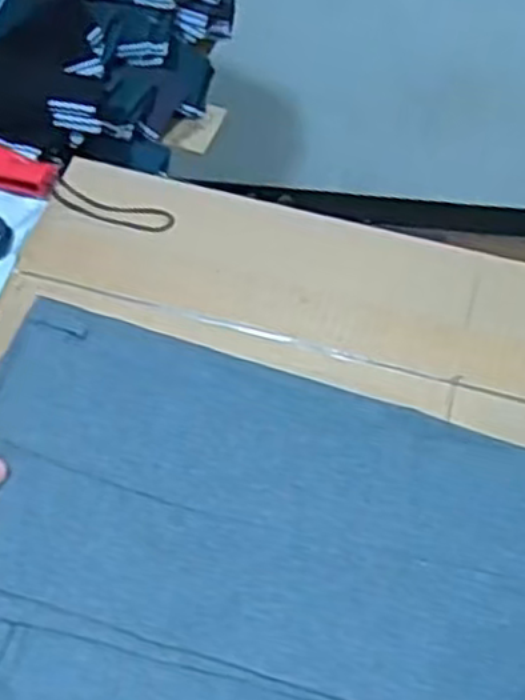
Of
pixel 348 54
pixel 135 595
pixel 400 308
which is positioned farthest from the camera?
pixel 348 54

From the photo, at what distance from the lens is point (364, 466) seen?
62.0cm

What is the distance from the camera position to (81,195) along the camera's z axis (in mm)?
787

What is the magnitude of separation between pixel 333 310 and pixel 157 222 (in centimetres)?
16.6

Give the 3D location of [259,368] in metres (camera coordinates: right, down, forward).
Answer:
(-0.002, 0.014, 0.678)

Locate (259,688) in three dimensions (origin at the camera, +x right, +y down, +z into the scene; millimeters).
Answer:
(-2, 207, 555)

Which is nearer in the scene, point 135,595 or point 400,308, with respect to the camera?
point 135,595

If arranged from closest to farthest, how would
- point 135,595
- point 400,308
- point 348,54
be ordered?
point 135,595 < point 400,308 < point 348,54

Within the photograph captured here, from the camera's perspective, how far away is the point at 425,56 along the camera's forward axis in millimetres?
1850

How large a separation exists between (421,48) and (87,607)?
1545 mm

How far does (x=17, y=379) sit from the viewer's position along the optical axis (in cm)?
64.7

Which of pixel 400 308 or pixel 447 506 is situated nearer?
pixel 447 506

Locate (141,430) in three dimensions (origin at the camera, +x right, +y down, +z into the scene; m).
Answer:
(-0.084, 0.056, 0.637)

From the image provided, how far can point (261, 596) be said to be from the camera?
57.7 centimetres

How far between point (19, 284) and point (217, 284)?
0.516 ft

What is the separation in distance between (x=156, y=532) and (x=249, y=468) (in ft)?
0.247

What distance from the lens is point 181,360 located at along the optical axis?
0.675 meters

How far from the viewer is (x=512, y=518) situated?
0.598 m

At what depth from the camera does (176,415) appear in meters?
0.645

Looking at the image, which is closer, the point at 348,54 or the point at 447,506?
the point at 447,506

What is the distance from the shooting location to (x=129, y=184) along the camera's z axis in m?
0.786

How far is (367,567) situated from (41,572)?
208mm

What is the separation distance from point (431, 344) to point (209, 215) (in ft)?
0.698
